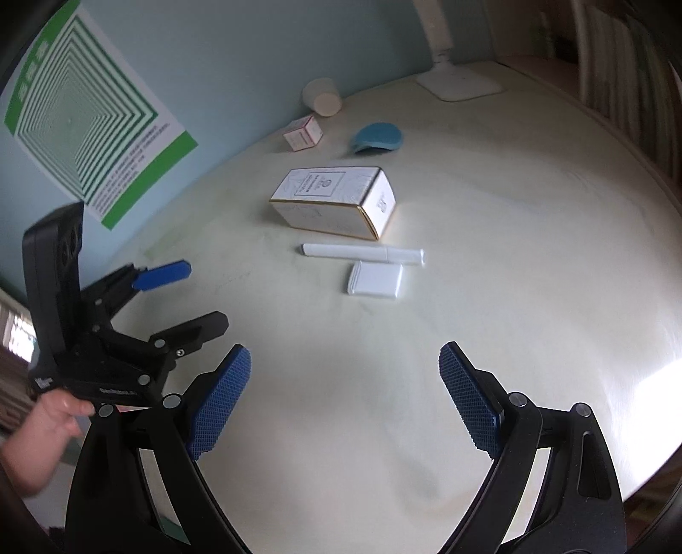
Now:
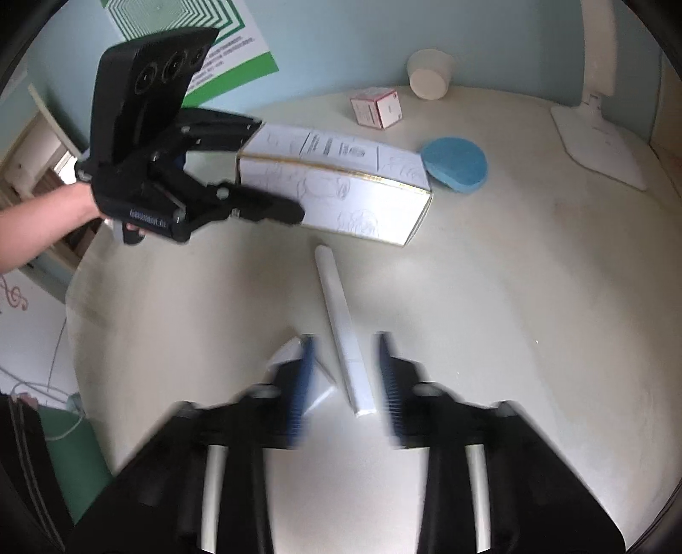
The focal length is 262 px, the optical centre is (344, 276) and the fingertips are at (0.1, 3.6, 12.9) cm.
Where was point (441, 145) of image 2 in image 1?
[366, 132]
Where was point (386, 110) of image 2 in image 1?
[312, 131]
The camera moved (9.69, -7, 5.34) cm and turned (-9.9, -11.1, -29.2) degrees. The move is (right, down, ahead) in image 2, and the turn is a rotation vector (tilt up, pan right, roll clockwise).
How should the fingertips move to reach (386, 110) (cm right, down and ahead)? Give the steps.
Same point in image 1: (312, 131)
Lens distortion: significant, but it mostly cancels in the depth
Without the rotation = (312, 131) rotated by (9.9, 11.1, 29.2) degrees = (459, 79)
Disparity in x = 459 − 386 = 73 px
Pixels from centre = 459 − 344 = 115 px
Depth = (focal length × move right − pixels from centre × move ahead) ÷ disparity = (262 × 9.69 − 115 × 5.34) ÷ 73 = (2538.78 − 614.1) ÷ 73 = 1924.68 ÷ 73 = 26.4 cm
Right of the camera ≈ 5.1 cm
Down from the camera ≈ -19.9 cm
Offset = (right, down, depth) − fingertips = (5.1, -19.9, 26.4) − (0.1, 3.6, 12.9) = (5.0, -23.5, 13.5) cm
Between the fingers? no
